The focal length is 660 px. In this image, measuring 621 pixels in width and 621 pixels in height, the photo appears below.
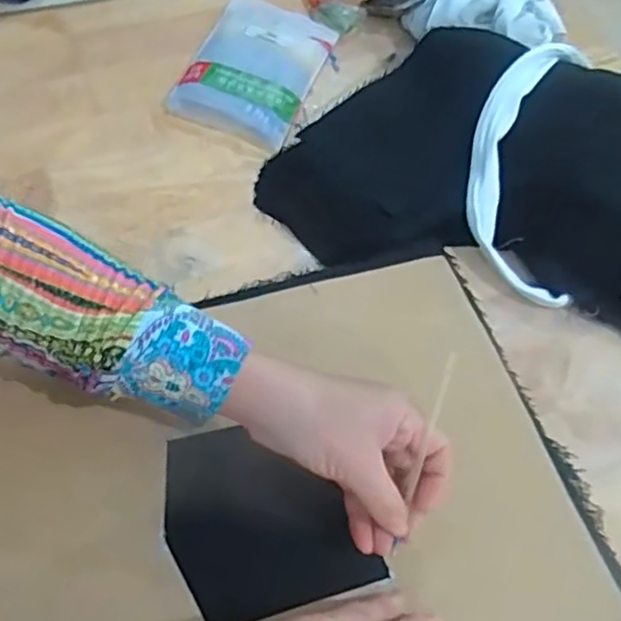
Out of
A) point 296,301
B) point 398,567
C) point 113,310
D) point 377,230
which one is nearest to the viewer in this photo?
point 113,310

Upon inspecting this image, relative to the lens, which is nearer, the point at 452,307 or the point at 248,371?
the point at 248,371

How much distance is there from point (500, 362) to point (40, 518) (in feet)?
1.06

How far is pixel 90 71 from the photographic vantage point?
0.61m

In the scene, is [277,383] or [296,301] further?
[296,301]

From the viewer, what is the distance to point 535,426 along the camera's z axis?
45.8 cm

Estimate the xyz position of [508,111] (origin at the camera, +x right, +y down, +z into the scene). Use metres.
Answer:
(0.160, -0.161, 0.557)

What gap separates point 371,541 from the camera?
0.38m

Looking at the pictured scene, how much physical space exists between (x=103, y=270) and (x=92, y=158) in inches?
9.39

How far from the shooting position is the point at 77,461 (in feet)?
1.31

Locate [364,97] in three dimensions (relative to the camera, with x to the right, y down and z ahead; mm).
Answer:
(46, -187, 592)

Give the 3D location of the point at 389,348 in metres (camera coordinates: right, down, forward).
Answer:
(0.054, 0.027, 0.468)

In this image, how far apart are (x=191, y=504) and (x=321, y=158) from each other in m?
0.31

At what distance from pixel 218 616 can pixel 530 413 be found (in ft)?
0.82

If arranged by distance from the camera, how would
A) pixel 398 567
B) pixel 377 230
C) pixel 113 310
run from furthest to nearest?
pixel 377 230
pixel 398 567
pixel 113 310

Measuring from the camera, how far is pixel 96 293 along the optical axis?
13.93 inches

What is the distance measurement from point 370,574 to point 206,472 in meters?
0.12

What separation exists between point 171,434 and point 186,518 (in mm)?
55

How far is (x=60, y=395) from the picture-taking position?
41.6 cm

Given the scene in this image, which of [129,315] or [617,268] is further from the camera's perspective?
[617,268]

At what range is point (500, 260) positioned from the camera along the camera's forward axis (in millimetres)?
544

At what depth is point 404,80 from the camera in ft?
1.95

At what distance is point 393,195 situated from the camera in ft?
1.79
